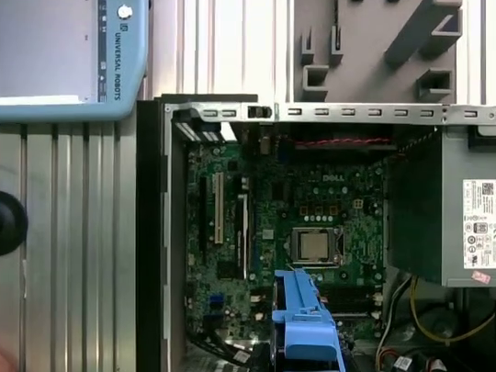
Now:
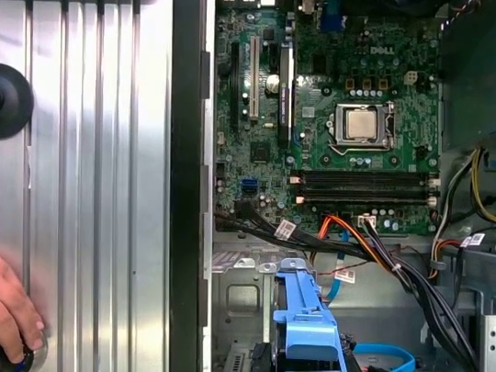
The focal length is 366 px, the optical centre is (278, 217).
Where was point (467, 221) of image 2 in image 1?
[410, 326]
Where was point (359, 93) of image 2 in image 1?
[312, 218]
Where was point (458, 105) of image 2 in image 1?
[397, 232]
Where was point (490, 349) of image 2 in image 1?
out of view
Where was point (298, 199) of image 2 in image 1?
[257, 316]
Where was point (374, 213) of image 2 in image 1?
hidden
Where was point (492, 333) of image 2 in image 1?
out of view
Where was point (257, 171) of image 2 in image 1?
[224, 287]
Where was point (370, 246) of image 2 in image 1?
hidden
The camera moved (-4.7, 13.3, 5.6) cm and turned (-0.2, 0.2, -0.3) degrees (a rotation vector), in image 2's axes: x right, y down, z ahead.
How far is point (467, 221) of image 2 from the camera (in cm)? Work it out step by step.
In image 1: (410, 326)
Lens distortion: small
Corrected for the turn = (410, 326) rotated by (0.2, -0.2, 0.3) degrees = (408, 325)
Shift in y = 325 - 221 = 104 px
Pixels from centre = 325 - 217 = 108 px
Depth = (focal length * move down - pixels from centre * move ahead) / shift = (366 * 13.3 - 108 * 5.6) / 104 = (4867.8 - 604.8) / 104 = 4263 / 104 = 41.0 cm
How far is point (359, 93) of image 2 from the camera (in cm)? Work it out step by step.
In image 1: (312, 218)
Lens distortion: small
Corrected for the turn = (312, 218) rotated by (0.2, -0.2, 0.3) degrees = (311, 217)
Shift in y = 217 - 93 = 124 px
Pixels from centre = 217 - 217 = 0 px
Depth = (focal length * move down - pixels from centre * move ahead) / shift = (366 * 13.3 - 0 * 5.6) / 124 = (4867.8 - 0) / 124 = 4867.8 / 124 = 39.3 cm
